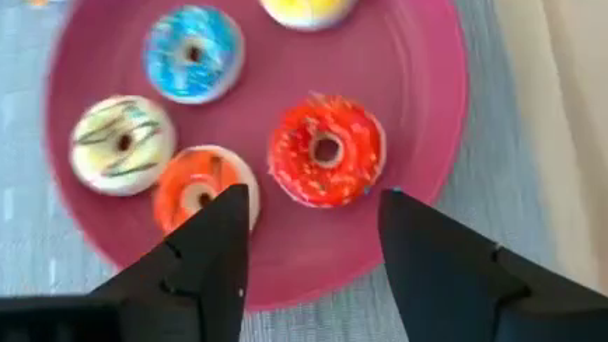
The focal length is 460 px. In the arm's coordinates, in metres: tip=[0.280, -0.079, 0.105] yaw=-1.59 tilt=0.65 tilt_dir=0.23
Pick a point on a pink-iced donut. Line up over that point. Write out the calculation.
Pink-iced donut: at (203, 187)
Spot straight below the gripper: (341, 228)
Offset right in the image ≈ -0.060 m
Offset up in the image ≈ 0.019 m
Image right, in the arm's axes = (cos(yaw), sin(yaw)) = (cos(-1.59), sin(-1.59)) = (-0.019, -1.000)
Image up, in the arm's axes = (-sin(yaw), cos(yaw)) = (1.000, -0.019)
Move = offset right × image right + offset up × image up = -0.060 × (-0.019, -1.000) + 0.019 × (1.000, -0.019) = (0.020, 0.060) m
New position = tip + move = (0.280, -0.079) + (0.020, 0.060) = (0.300, -0.019) m
Length of the move = √(0.020² + 0.060²) = 0.063 m
Already lined up (within 0.02 m)? 0.063 ≥ 0.02, so no
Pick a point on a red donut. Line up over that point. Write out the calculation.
Red donut: at (327, 152)
Spot straight below the gripper: (341, 228)
Offset right in the image ≈ -0.005 m
Offset up in the image ≈ 0.034 m
Image right, in the arm's axes = (cos(yaw), sin(yaw)) = (cos(-1.59), sin(-1.59)) = (-0.019, -1.000)
Image up, in the arm's axes = (-sin(yaw), cos(yaw)) = (1.000, -0.019)
Move = offset right × image right + offset up × image up = -0.005 × (-0.019, -1.000) + 0.034 × (1.000, -0.019) = (0.034, 0.004) m
New position = tip + move = (0.280, -0.079) + (0.034, 0.004) = (0.314, -0.075) m
Length of the move = √(0.034² + 0.004²) = 0.034 m
Already lined up (within 0.02 m)? 0.034 ≥ 0.02, so no
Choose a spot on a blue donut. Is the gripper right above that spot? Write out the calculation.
Blue donut: at (189, 53)
Spot straight below the gripper: (341, 228)
Offset right in the image ≈ -0.070 m
Offset up in the image ≈ 0.084 m
Image right, in the arm's axes = (cos(yaw), sin(yaw)) = (cos(-1.59), sin(-1.59)) = (-0.019, -1.000)
Image up, in the arm's axes = (-sin(yaw), cos(yaw)) = (1.000, -0.019)
Move = offset right × image right + offset up × image up = -0.070 × (-0.019, -1.000) + 0.084 × (1.000, -0.019) = (0.085, 0.068) m
New position = tip + move = (0.280, -0.079) + (0.085, 0.068) = (0.365, -0.011) m
Length of the move = √(0.085² + 0.068²) = 0.109 m
Lined up (within 0.02 m)? 0.109 ≥ 0.02, so no
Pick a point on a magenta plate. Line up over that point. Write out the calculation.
Magenta plate: at (415, 38)
Spot straight below the gripper: (341, 228)
Offset right in the image ≈ 0.037 m
Offset up in the image ≈ 0.085 m
Image right, in the arm's axes = (cos(yaw), sin(yaw)) = (cos(-1.59), sin(-1.59)) = (-0.019, -1.000)
Image up, in the arm's axes = (-sin(yaw), cos(yaw)) = (1.000, -0.019)
Move = offset right × image right + offset up × image up = 0.037 × (-0.019, -1.000) + 0.085 × (1.000, -0.019) = (0.084, -0.039) m
New position = tip + move = (0.280, -0.079) + (0.084, -0.039) = (0.364, -0.118) m
Length of the move = √(0.084² + (-0.039)²) = 0.093 m
Already lined up (within 0.02 m)? 0.093 ≥ 0.02, so no
